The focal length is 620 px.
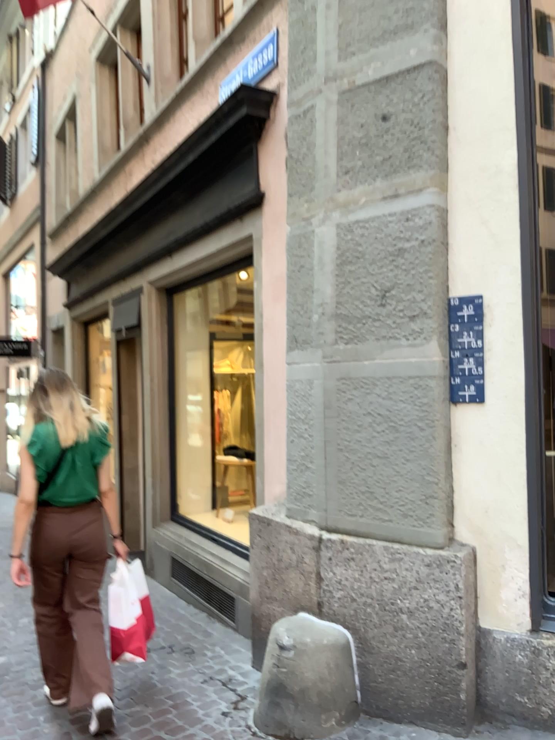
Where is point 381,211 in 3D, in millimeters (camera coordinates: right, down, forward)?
(453, -690, 2727)

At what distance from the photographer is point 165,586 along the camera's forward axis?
15.9ft

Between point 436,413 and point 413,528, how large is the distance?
497 mm

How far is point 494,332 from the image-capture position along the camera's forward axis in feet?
8.41

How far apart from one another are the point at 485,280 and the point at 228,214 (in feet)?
6.43

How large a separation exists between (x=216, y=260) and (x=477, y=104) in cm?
215

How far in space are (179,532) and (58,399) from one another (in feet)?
7.47

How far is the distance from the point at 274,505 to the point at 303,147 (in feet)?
6.10

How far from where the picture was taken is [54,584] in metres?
2.89

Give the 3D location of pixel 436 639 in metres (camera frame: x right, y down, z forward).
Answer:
(0.64, 1.10, 2.52)

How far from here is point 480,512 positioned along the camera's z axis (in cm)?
259

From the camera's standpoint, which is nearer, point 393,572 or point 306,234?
point 393,572

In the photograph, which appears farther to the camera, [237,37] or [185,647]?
[237,37]

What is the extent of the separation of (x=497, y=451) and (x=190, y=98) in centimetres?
328

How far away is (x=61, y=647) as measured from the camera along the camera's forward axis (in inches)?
113

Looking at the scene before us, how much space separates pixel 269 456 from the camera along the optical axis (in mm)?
3408

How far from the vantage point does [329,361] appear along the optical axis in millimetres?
2863

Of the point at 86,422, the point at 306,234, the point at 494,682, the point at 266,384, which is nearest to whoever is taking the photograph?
the point at 494,682

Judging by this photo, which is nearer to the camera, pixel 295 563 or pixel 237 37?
pixel 295 563

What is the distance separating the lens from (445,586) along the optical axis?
8.28ft

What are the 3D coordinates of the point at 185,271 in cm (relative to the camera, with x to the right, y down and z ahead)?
(-71, -73, 468)

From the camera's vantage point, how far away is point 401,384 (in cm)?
264

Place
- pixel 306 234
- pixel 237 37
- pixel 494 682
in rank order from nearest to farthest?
pixel 494 682, pixel 306 234, pixel 237 37
